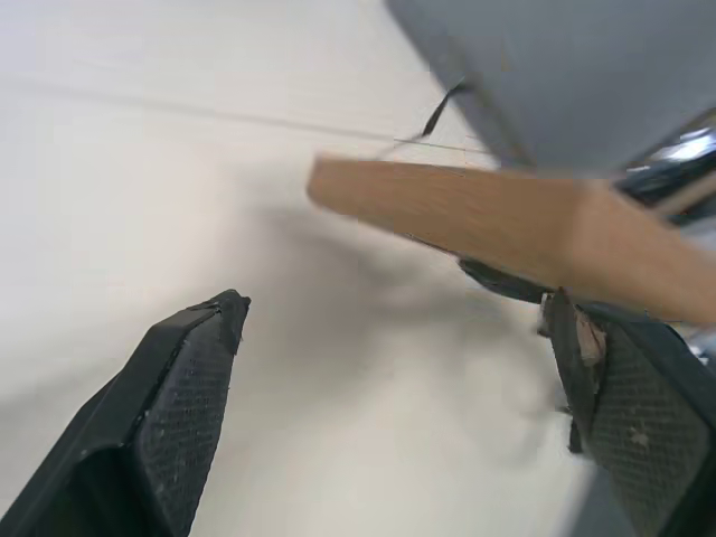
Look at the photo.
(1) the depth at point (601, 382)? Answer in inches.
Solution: 3.1 in, roughly.
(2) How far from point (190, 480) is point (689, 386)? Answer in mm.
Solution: 77 mm or so.
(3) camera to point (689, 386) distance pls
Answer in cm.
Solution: The camera is 6.1 cm from point (689, 386).
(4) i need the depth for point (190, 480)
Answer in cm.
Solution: About 7.2 cm.
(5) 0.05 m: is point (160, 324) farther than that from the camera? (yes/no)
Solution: Yes
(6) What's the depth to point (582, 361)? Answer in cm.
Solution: I'd say 8.2 cm.
